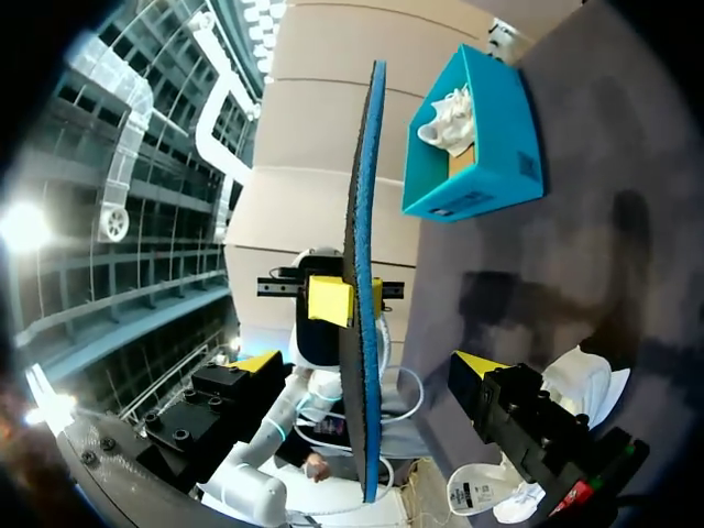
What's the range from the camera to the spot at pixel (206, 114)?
Estimated at 312.0 cm.
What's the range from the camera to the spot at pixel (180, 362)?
Estimated at 431.6 cm.
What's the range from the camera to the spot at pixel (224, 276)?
Estimated at 600.1 cm.
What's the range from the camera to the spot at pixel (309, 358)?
Estimated at 21.8 cm.
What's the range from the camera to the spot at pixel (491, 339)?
Estimated at 38.4 cm.
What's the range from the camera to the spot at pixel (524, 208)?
Estimated at 32.6 cm.
